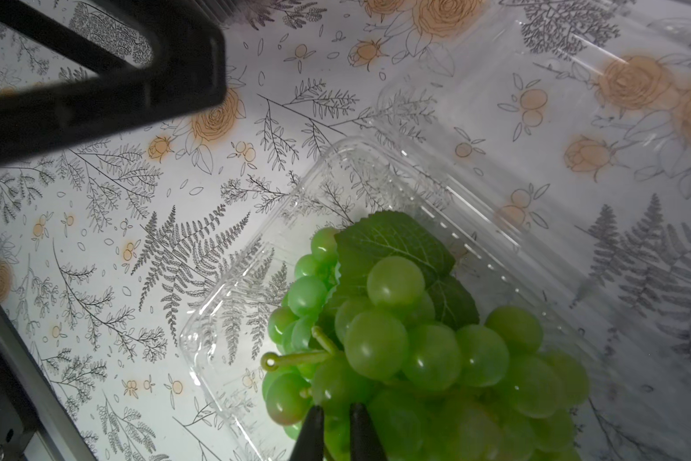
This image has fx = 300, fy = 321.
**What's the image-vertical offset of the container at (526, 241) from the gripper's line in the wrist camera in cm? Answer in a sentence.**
The up/down move of the end effector in its own frame that lines it up with the container at (526, 241) is 2.5cm up.

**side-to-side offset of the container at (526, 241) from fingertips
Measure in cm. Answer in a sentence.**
Measured sideways from the fingers, the position of the container at (526, 241) is 9.9cm to the right.

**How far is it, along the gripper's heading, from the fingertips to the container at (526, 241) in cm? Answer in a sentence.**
Projected onto the approach axis, the distance from the fingertips to the container at (526, 241) comes to 7.7cm.

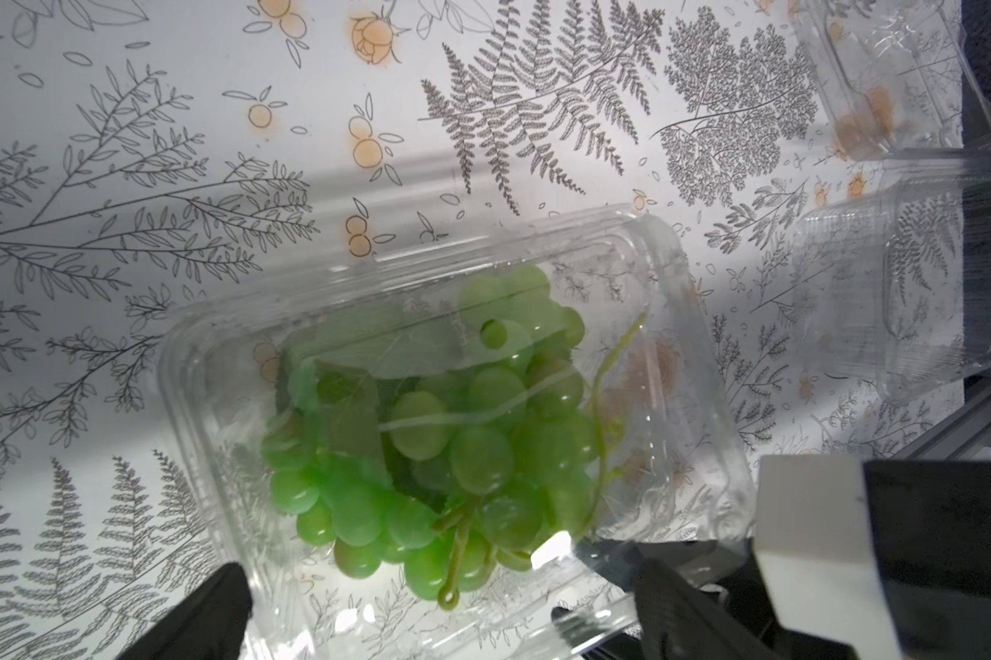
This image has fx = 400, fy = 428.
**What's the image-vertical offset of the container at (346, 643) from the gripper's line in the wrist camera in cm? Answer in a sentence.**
The up/down move of the end effector in its own frame that lines it up with the container at (346, 643) is 11.0cm down.

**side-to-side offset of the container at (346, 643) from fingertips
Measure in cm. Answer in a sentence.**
Measured sideways from the fingers, the position of the container at (346, 643) is 4.2cm to the left.

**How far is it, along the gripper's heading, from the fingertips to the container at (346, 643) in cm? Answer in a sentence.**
Projected onto the approach axis, the distance from the fingertips to the container at (346, 643) comes to 4.6cm.

